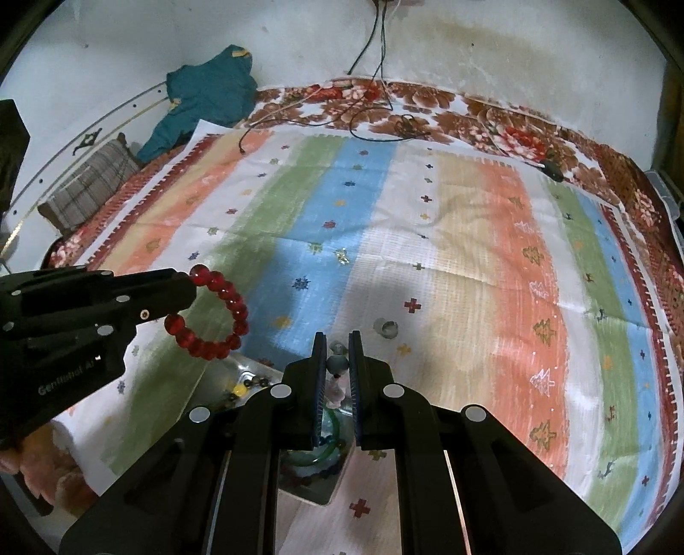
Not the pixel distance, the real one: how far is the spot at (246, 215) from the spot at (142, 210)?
~32.5 cm.
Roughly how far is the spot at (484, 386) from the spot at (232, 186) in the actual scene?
~55.0 cm.
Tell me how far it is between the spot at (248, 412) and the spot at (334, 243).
~31.9 cm.
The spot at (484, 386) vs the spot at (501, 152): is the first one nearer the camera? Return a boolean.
True
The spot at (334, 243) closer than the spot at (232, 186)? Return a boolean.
True
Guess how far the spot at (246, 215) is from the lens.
~42.7 cm.
